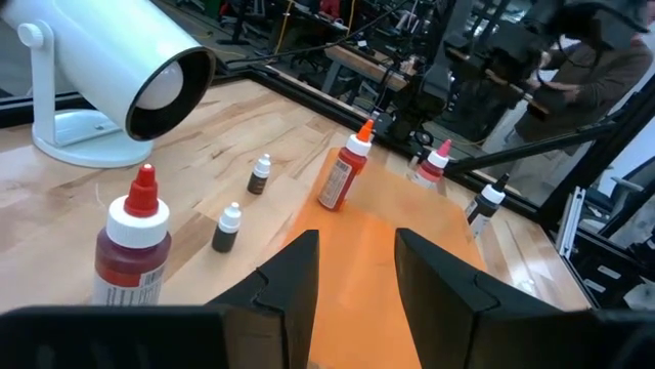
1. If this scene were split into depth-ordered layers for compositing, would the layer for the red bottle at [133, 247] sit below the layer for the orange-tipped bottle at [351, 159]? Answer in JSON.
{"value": "no"}
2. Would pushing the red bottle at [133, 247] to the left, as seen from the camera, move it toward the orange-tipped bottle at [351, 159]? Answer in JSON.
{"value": "no"}
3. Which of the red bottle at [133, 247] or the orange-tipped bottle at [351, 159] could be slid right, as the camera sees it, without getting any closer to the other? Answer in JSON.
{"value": "the orange-tipped bottle"}
